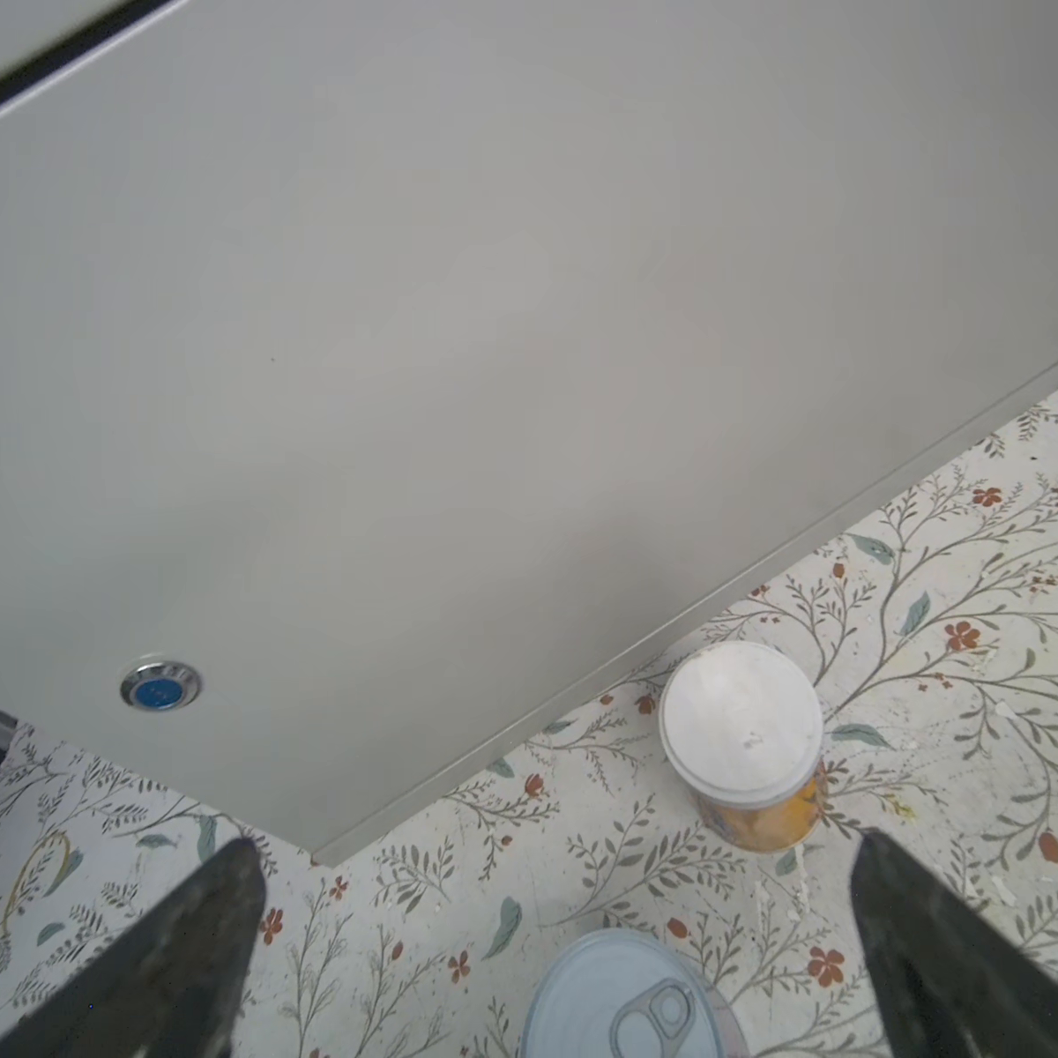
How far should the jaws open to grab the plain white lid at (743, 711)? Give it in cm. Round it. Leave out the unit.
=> 6
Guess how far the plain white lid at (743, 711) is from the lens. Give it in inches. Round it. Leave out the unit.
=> 10
